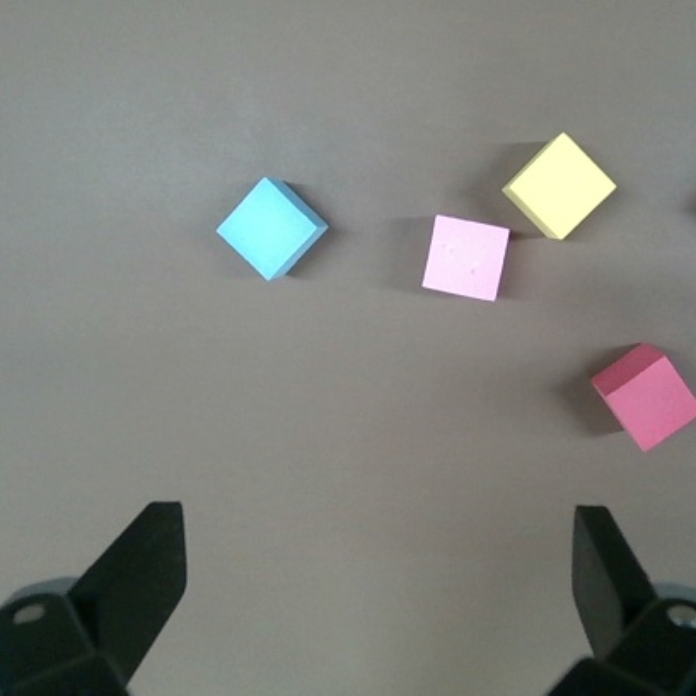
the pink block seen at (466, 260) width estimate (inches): 2.3
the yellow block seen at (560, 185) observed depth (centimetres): 52.3
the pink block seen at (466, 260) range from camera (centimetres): 53.3
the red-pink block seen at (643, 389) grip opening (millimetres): 63
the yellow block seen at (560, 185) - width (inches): 2.6
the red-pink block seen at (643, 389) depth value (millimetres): 544
